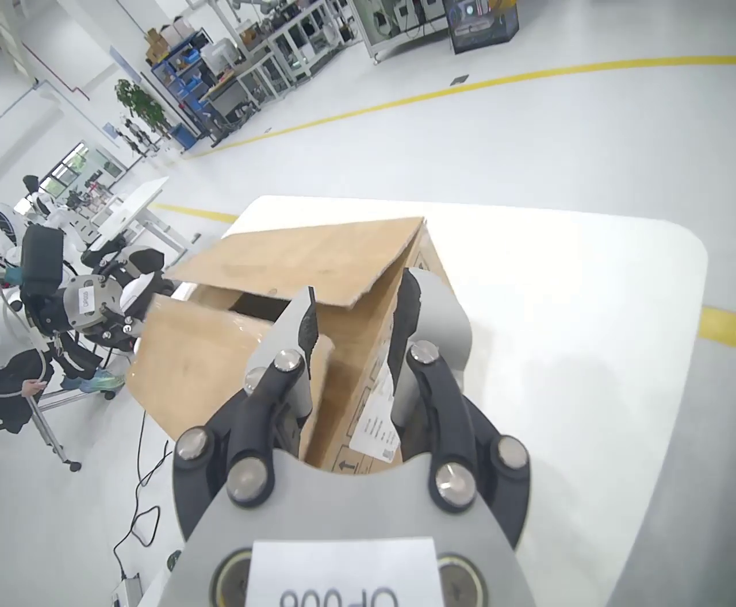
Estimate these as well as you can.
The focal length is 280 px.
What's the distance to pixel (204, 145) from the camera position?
about 4.8 m

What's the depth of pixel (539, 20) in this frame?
about 2.0 m

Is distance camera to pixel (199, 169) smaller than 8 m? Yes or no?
yes

